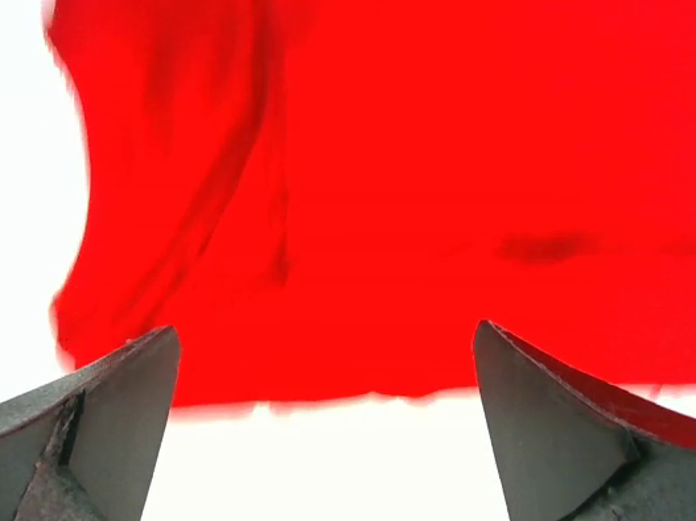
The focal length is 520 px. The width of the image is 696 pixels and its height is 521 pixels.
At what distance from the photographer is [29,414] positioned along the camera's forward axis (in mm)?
80

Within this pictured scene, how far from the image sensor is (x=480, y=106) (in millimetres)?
252

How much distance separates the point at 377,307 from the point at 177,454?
15.0 centimetres

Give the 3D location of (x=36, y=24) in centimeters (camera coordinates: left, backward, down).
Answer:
(11.4, -18.5, -8.7)

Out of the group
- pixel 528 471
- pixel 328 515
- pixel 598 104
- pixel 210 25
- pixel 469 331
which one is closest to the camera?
pixel 528 471

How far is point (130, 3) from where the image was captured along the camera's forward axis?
0.616 feet

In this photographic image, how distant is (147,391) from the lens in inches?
4.73

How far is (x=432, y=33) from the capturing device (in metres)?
0.229

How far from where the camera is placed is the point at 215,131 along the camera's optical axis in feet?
0.723

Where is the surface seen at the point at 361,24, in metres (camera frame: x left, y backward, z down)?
(-0.005, -0.218, -0.099)

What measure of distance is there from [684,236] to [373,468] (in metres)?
0.262

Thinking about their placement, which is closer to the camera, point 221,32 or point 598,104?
point 221,32

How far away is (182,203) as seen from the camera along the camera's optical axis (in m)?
0.230

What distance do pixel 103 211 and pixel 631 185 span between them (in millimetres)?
287

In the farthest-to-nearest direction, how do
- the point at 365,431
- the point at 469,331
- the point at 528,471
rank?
the point at 365,431 > the point at 469,331 > the point at 528,471

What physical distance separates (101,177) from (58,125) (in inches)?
1.00

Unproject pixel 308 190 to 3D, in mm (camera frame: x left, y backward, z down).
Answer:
(19, -245, -33)

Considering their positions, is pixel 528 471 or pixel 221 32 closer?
pixel 528 471

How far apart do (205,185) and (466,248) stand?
14.6 centimetres

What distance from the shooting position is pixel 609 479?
0.255 ft

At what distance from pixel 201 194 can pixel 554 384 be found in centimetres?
17.8

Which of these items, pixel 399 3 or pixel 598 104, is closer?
pixel 399 3

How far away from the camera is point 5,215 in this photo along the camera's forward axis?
21.2cm
